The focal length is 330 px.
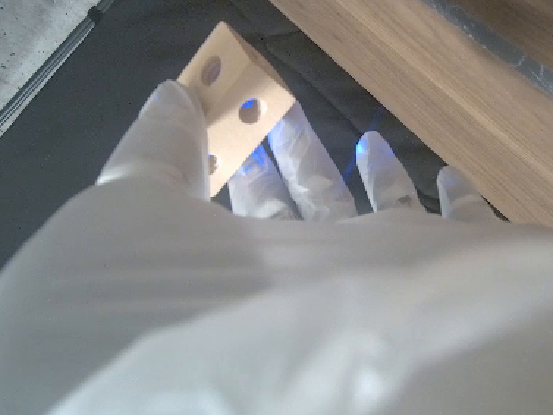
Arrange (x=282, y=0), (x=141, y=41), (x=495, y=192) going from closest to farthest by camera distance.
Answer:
(x=495, y=192), (x=282, y=0), (x=141, y=41)

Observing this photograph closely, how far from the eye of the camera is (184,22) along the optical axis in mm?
679

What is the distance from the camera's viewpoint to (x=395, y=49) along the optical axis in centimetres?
31.0

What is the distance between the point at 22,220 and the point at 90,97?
0.262 meters

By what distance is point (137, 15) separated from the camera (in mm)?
737

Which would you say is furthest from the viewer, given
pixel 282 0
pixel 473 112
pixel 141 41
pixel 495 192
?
pixel 141 41

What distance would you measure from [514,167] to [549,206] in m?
0.048

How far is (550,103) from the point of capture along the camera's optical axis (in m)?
0.179

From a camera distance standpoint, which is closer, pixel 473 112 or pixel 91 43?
pixel 473 112

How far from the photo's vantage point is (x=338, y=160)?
0.493 meters

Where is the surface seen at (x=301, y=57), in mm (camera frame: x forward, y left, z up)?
(550, -45, 233)

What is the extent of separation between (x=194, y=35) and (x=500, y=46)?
598 mm

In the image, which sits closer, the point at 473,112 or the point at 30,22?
the point at 473,112

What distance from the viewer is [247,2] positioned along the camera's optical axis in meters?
0.621

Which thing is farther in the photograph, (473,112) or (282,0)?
(282,0)

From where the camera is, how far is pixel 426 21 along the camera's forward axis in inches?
9.20

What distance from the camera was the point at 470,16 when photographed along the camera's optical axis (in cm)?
18.9

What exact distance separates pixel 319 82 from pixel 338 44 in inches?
3.44

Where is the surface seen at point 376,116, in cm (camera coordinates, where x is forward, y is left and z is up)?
(47.7, -15.4, 12.8)

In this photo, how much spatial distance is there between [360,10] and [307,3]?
14.0 cm

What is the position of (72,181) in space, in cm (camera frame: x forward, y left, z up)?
(72.3, 38.5, 4.8)

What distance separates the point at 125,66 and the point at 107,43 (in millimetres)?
83

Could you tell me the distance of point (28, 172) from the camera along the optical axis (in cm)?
78.3
